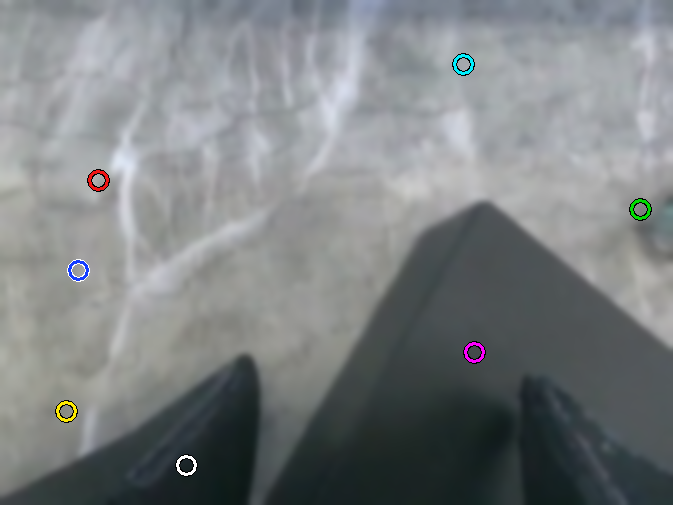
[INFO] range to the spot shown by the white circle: 10.6 cm.
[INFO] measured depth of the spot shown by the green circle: 20.5 cm.
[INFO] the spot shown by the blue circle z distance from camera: 15.5 cm.
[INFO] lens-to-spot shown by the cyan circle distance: 19.5 cm.
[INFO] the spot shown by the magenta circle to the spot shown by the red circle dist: 7.2 cm.
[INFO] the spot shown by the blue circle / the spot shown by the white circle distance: 6.0 cm.
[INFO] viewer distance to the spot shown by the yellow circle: 15.0 cm.
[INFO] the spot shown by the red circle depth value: 16.0 cm.
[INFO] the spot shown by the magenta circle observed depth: 15.0 cm.
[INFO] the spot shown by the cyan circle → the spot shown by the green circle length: 5.5 cm.
